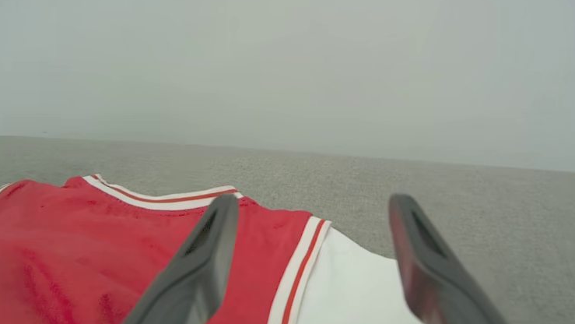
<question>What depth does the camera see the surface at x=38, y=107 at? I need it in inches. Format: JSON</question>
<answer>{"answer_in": 28.6}</answer>
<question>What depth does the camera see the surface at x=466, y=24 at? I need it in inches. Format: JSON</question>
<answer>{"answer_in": 19.2}</answer>
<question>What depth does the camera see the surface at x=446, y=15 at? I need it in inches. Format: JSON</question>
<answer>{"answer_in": 19.3}</answer>
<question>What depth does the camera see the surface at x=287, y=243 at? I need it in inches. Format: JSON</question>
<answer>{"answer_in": 10.6}</answer>
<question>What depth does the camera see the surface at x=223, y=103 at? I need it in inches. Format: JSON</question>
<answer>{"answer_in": 24.6}</answer>
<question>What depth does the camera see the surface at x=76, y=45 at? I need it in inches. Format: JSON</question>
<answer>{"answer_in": 25.5}</answer>
